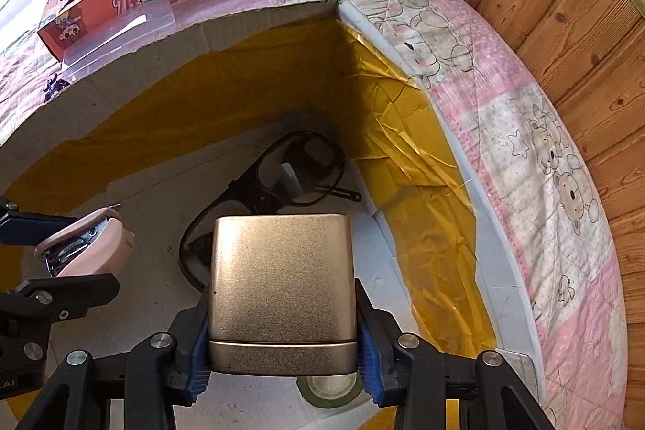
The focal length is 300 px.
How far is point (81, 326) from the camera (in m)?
0.187
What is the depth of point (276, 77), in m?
0.167
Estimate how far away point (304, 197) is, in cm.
20.9
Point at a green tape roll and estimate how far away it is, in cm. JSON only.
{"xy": [328, 391], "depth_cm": 17.3}
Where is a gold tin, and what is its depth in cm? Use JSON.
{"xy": [282, 281], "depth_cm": 8.7}
